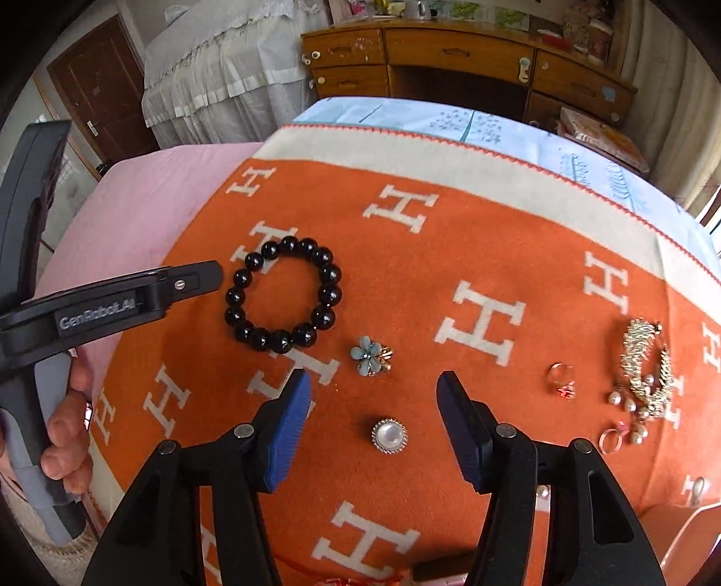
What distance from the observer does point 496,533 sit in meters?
0.040

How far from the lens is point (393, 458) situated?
0.132 meters

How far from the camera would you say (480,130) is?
251 mm

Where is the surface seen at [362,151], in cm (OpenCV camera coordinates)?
(-1.1, -16.1, 24.7)

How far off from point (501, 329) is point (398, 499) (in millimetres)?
114

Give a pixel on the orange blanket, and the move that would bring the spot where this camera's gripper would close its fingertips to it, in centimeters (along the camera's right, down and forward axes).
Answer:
(518,226), offset (11.1, -10.1, 5.5)

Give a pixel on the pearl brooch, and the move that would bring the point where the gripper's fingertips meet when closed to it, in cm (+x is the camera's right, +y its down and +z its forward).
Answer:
[389, 435], offset (0.7, 2.9, 0.6)

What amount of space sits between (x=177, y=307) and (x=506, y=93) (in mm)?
1035

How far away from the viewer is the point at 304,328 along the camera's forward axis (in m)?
0.160

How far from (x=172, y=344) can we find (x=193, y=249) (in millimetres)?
98

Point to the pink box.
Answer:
(690, 537)

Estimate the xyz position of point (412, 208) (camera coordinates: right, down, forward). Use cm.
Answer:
(3.1, -7.8, 20.2)

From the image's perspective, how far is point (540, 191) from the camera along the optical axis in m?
0.198

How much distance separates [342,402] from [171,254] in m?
0.237

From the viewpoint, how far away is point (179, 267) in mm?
125

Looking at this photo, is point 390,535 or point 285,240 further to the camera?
point 285,240

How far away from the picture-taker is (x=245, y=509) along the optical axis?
0.148 feet

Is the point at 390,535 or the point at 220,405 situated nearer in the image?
the point at 390,535

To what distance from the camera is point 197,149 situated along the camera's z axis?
0.610 metres

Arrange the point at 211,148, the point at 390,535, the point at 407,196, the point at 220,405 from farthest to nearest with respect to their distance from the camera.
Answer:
the point at 211,148, the point at 407,196, the point at 220,405, the point at 390,535
